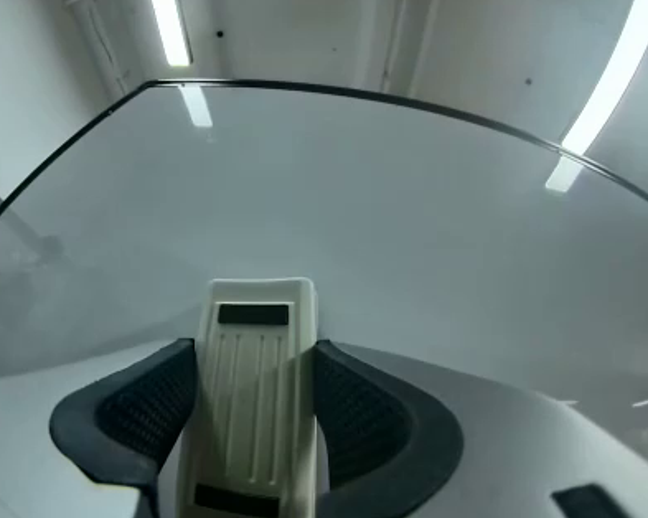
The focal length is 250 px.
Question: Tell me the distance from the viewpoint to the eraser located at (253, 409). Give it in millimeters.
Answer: 94 mm

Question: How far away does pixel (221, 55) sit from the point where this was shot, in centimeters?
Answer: 153.5 cm

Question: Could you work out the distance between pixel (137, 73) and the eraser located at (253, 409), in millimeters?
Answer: 2933 mm

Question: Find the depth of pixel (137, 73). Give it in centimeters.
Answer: 155.9 cm

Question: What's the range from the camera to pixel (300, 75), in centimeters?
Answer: 171.2 cm

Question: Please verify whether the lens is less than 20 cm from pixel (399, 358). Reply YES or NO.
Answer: YES

